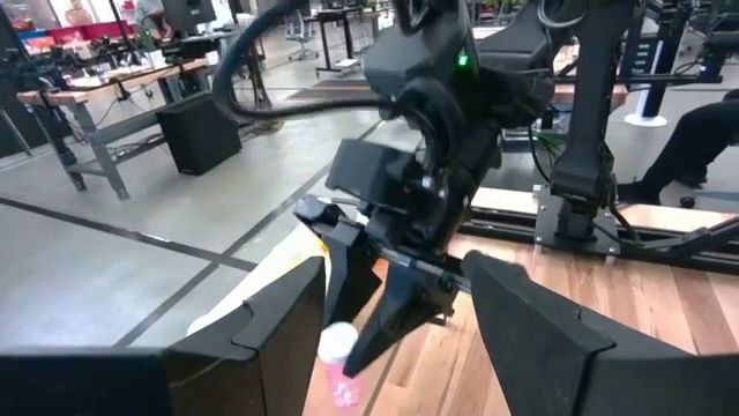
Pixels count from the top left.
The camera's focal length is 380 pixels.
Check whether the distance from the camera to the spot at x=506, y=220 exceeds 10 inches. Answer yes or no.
Yes.

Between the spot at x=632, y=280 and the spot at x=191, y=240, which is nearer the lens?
The spot at x=632, y=280.

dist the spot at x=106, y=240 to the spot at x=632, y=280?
112.8 inches.

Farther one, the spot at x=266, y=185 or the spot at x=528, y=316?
The spot at x=266, y=185.

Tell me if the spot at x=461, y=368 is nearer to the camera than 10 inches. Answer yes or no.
No.

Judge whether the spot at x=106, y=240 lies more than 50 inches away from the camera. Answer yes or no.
Yes.

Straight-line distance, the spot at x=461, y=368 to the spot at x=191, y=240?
89.1 inches.

